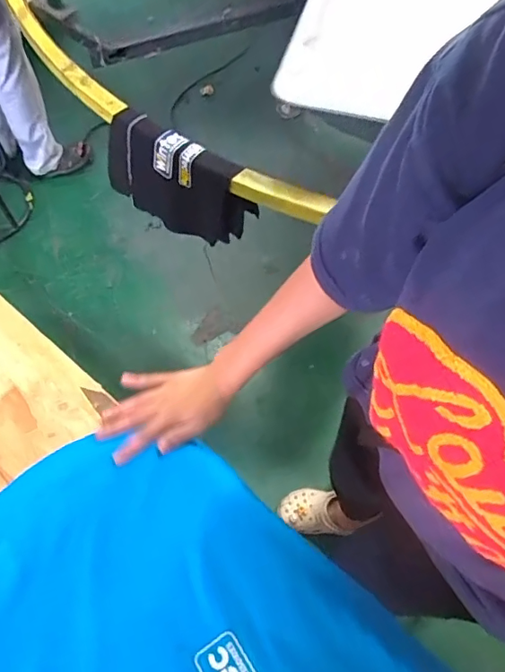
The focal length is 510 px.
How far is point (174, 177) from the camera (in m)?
1.087
